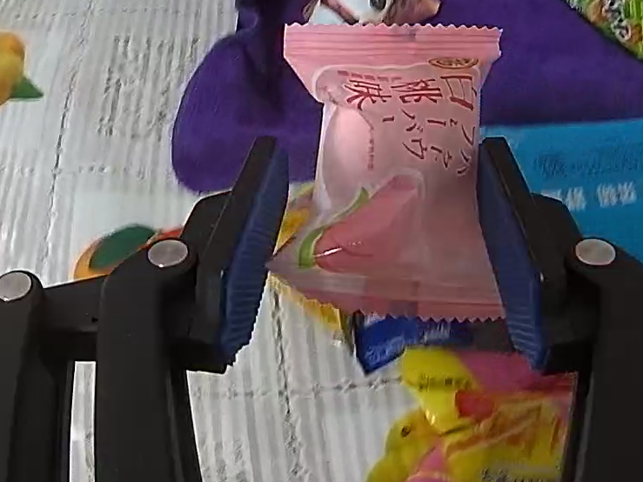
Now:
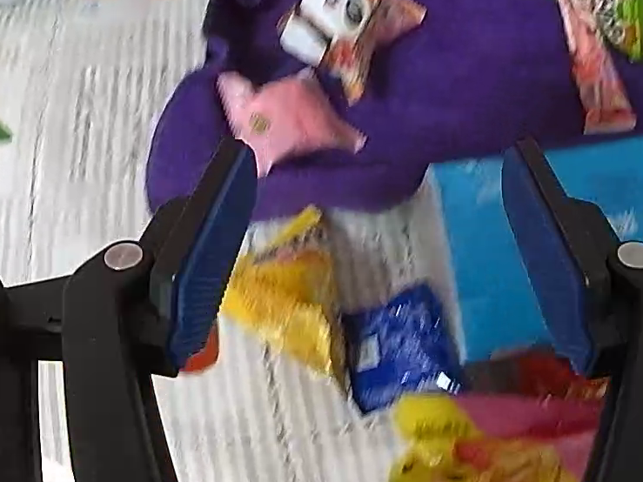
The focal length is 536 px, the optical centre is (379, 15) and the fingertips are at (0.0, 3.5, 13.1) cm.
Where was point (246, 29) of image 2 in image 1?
[276, 7]
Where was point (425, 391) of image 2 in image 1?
[429, 342]
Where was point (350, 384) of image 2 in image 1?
[354, 341]
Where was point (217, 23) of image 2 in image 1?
out of view
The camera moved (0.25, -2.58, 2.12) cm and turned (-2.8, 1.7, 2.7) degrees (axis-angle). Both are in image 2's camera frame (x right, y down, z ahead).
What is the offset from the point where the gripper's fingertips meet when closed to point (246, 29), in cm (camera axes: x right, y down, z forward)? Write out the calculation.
Match in image 1: (276, 7)
Lens distortion: small
With the camera's turn undone = (276, 7) rotated by (2.8, -1.7, -2.7) degrees = (258, -14)
Disparity in y = -14 - 29 = -43 px
Pixels from centre = -14 - 15 = -29 px
Depth = (focal length × move down - pixels from centre × move ahead) / disparity = (536 × (-2.58) - (-29) × 2.12) / (-43) = (-1382.88 - (-61.48)) / (-43) = -1321.4 / (-43) = 30.7 cm
Right of the camera ≈ -7.8 cm
Down from the camera ≈ 0.8 cm
Offset = (right, down, depth) - fingertips = (-7.8, 0.8, 30.7) - (0.0, 3.5, 13.1) = (-7.8, -2.7, 17.6) cm
Between the fingers? no
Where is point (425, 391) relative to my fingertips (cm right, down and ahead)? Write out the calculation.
Match in image 1: (429, 342)
Lens distortion: too large to triangulate
Depth ≈ 17.4 cm
Right of the camera ≈ 1.8 cm
Down from the camera ≈ 14.9 cm
Offset = (right, down, depth) - fingertips = (1.8, 14.9, 17.4) - (0.0, 3.5, 13.1) = (1.8, 11.4, 4.3) cm
Between the fingers? no
